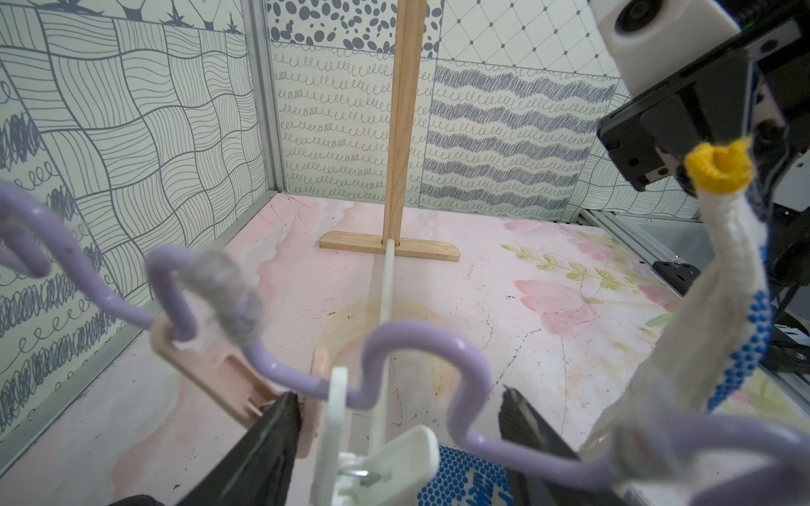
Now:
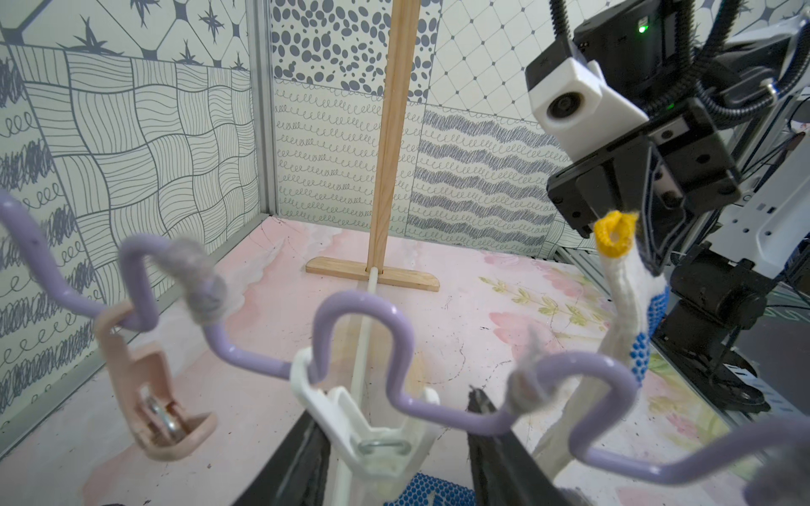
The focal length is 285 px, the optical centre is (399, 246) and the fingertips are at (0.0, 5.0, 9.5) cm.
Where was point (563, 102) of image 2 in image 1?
[638, 8]
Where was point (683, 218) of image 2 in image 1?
[785, 153]
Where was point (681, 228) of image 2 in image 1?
[783, 164]
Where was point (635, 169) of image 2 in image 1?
[726, 93]
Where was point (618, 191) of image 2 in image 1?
[705, 122]
